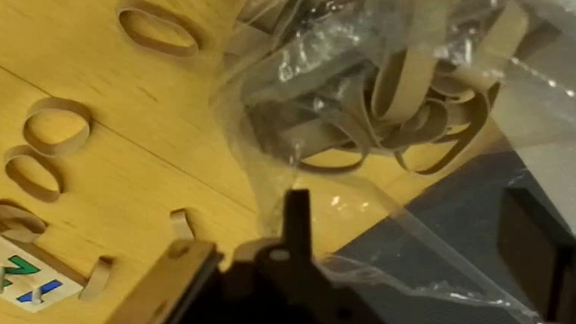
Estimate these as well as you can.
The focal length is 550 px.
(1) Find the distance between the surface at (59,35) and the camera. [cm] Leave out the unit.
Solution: 33.3
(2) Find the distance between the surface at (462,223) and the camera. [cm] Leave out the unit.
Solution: 54.9
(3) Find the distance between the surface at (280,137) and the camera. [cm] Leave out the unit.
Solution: 21.6
